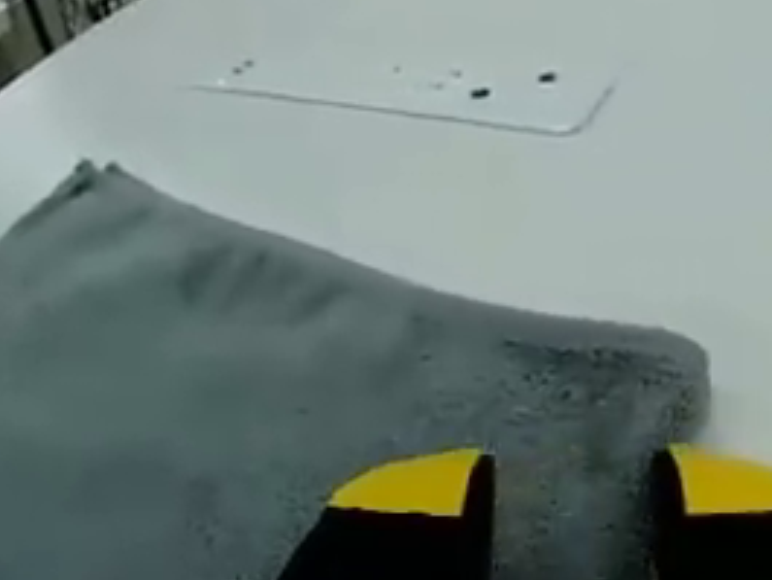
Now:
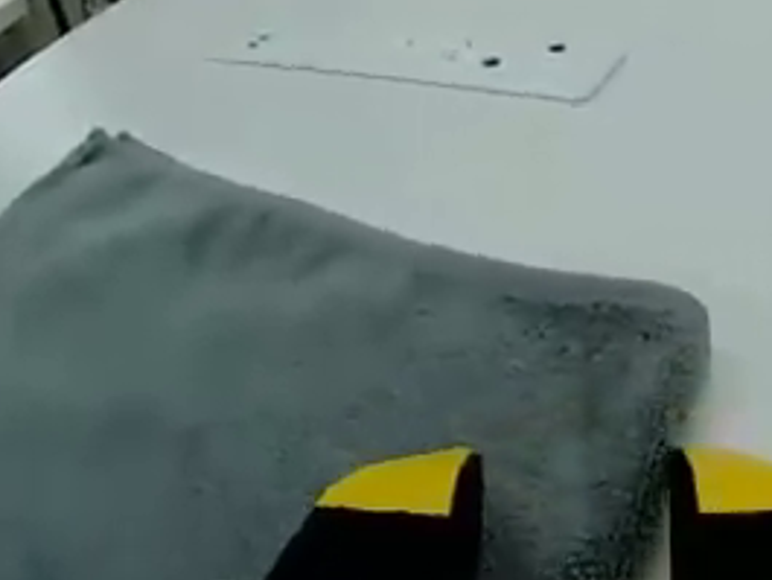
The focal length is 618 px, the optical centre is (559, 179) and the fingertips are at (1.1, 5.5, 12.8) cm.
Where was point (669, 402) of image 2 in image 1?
[671, 444]
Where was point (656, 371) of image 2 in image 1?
[659, 416]
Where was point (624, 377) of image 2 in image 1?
[628, 421]
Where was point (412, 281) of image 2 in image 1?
[411, 324]
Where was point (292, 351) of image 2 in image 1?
[294, 397]
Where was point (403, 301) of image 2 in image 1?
[403, 346]
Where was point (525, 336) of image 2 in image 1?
[527, 382]
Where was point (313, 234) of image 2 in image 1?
[309, 275]
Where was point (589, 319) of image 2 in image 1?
[592, 365]
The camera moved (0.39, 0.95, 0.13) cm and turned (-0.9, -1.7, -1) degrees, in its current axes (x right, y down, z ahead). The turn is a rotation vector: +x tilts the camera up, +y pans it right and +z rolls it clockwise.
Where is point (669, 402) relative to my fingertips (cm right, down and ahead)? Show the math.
In image 1: (671, 444)
Lens distortion: too large to triangulate
Estimated depth ≈ 13.3 cm
Right of the camera ≈ 2.5 cm
Down from the camera ≈ 5.1 cm
From the fingertips = (right, down, depth) - fingertips = (2.5, 5.1, 13.3) - (1.1, 5.5, 12.8) = (1.4, -0.4, 0.5) cm
Would the fingertips close on that exact spot? maybe
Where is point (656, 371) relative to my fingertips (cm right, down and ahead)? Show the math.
In image 1: (659, 416)
Lens distortion: too large to triangulate
Estimated depth ≈ 13.7 cm
Right of the camera ≈ 2.3 cm
Down from the camera ≈ 4.4 cm
From the fingertips = (right, down, depth) - fingertips = (2.3, 4.4, 13.7) - (1.1, 5.5, 12.8) = (1.2, -1.1, 0.9) cm
Would the fingertips close on that exact spot? maybe
